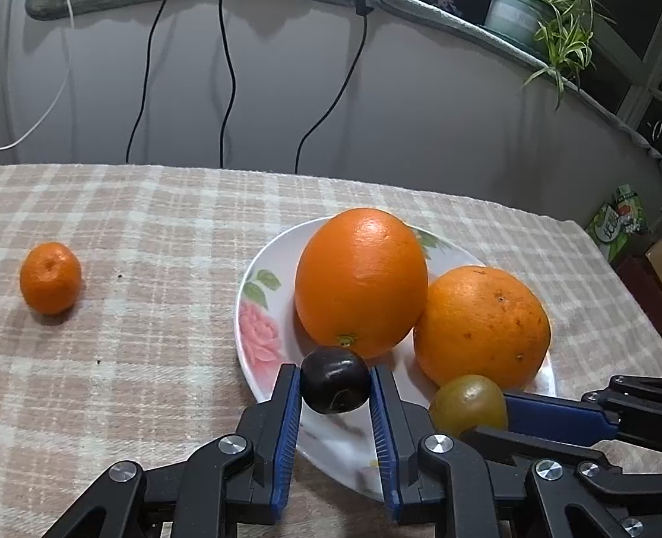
the dark plum at (335, 381) camera distance: 4.4 inches
dist the floral plate at (254, 326) to the potted plant at (545, 6): 24.3 inches
closer to viewer the floral plate at (254, 326) vs the potted plant at (545, 6): The floral plate
farther target (the spot at (415, 14), the green-brown kiwi at (468, 405)): The spot at (415, 14)
d(the dark plum at (335, 381), the green-brown kiwi at (468, 405)): 2.2 inches
sensor-to-spot at (202, 140) distance: 16.9 inches
the mandarin at (50, 279) to the spot at (202, 140) straight line: 13.2 inches
